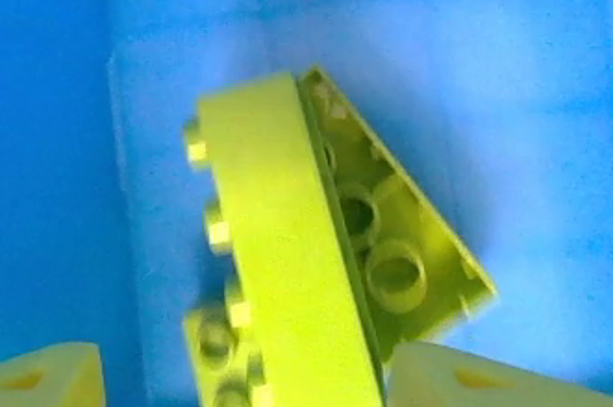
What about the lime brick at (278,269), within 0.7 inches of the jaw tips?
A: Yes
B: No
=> B: No
